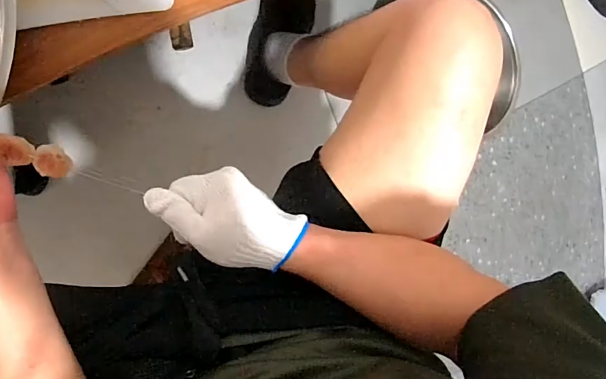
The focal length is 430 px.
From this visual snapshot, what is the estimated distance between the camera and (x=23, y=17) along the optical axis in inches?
15.02

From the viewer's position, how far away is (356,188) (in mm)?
407

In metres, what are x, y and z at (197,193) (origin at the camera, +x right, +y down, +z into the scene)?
(-0.092, 0.003, 0.365)

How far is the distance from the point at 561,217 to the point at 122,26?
1.178 metres

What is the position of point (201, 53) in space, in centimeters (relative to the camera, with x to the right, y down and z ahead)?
(-18.2, -25.0, 74.4)

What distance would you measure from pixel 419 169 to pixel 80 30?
389 millimetres

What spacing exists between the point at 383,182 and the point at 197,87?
1.603ft

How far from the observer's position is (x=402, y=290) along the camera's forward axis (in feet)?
1.161

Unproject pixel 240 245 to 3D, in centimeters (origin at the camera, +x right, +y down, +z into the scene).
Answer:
(-5.2, 4.7, 36.0)

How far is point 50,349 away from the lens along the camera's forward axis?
0.281 metres

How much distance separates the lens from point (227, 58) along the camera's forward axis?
755mm

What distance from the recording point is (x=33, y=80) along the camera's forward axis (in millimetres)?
411

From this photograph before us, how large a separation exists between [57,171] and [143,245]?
44.2 centimetres

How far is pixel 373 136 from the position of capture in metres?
0.395

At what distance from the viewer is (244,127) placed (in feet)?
2.567

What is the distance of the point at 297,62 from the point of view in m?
0.594
